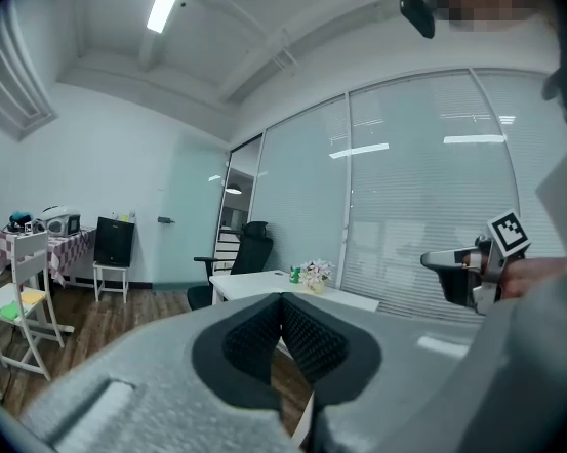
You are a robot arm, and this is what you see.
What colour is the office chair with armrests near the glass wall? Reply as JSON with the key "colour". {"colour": "black"}
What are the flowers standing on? A white table
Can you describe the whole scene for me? This is a wide-angle view of a bright room with white walls, glass partitions and a wooden-looking floor, with dark gripper jaws in the foreground. A white table with flowers on it stands near a black office chair, and on the left are a white chair and a table with a checked cloth and various items on it. On the right, someone's hand is by another gripper device with a black and white square marker on it.
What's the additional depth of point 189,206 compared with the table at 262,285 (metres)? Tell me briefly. The additional distance from the camera to point 189,206, beyond the table at 262,285, is 1.18m.
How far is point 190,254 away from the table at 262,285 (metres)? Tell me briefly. The segment joining point 190,254 and the table at 262,285 has a length of 1.78m.
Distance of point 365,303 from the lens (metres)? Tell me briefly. Point 365,303 sits 0.75m from the camera.
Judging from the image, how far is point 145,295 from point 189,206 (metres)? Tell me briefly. In the real scene, point 145,295 and point 189,206 are separated by 1.40m, point to point.
